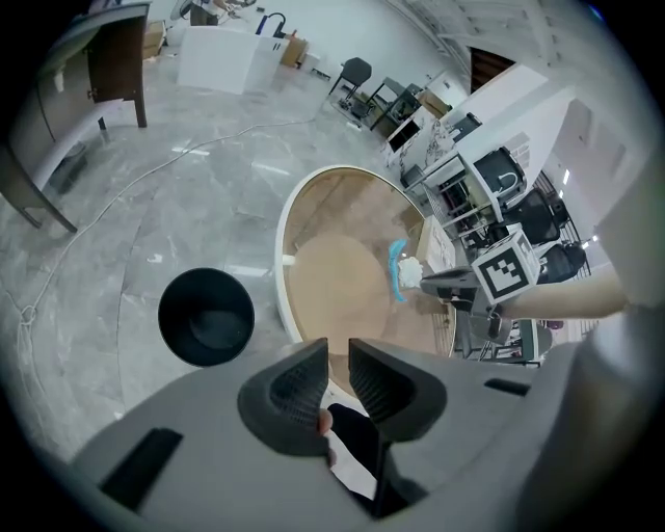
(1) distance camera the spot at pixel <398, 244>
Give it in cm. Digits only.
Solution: 33.0
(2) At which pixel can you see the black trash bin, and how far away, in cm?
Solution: <207, 318>, 42.9 centimetres
